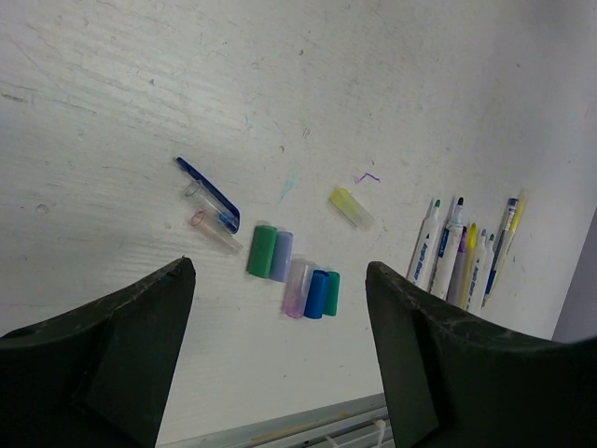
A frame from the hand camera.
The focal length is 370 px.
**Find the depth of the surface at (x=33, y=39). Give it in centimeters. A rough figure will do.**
14 centimeters.

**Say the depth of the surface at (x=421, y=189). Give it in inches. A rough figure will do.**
12 inches.

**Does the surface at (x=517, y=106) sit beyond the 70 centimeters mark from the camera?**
No.

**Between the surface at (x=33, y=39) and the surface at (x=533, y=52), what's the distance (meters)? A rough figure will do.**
0.43 meters.

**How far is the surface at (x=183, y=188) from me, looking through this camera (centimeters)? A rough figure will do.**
19 centimeters.

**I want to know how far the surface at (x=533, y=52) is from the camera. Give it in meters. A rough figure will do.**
0.37 meters.

